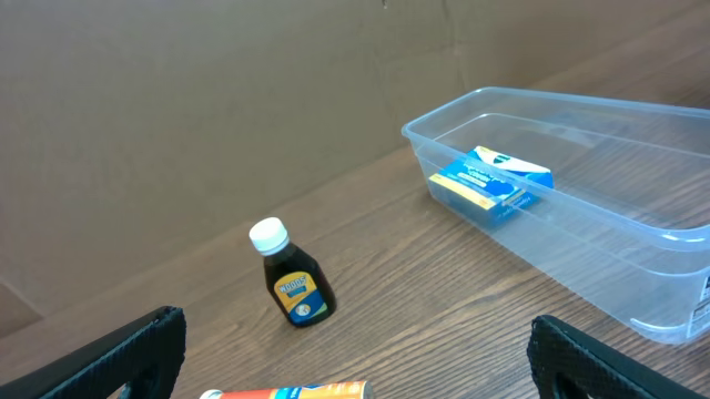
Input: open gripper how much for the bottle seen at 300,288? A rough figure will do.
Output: 2 inches
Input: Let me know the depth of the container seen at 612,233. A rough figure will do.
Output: 8 inches
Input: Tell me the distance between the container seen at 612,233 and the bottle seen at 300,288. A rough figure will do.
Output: 9 inches
